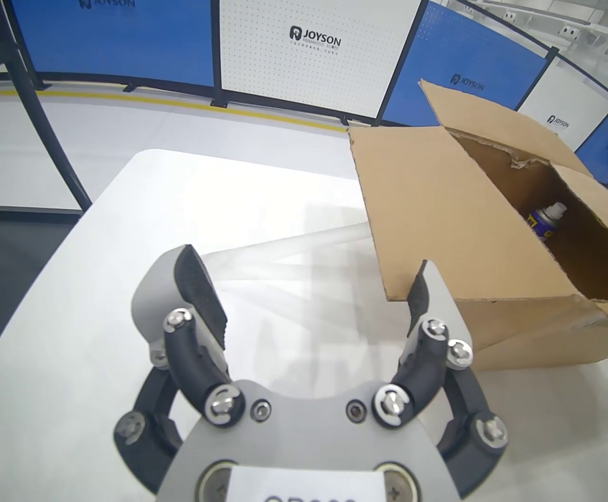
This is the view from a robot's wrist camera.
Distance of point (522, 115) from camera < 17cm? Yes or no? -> no
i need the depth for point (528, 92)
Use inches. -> Estimated at 81.3in.
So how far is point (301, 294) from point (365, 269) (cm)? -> Looks like 9.8cm.
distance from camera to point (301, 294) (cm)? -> Maybe 26.9cm.
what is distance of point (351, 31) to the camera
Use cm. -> Point (351, 31) sits about 165.4cm away.
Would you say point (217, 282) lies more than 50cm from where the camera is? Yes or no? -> no
